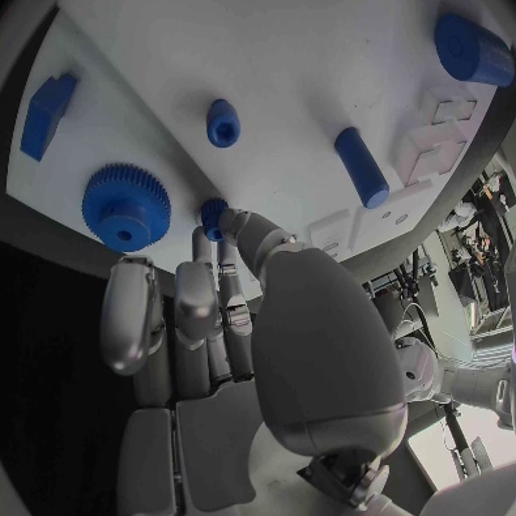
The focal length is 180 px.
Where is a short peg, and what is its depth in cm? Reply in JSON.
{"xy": [222, 122], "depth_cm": 5.2}
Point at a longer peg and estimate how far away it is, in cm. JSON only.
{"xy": [362, 166], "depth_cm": 7.3}
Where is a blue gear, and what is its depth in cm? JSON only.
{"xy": [127, 205], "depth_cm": 7.8}
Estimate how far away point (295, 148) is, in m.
0.085
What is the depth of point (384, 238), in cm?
26.8
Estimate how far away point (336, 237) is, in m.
0.206
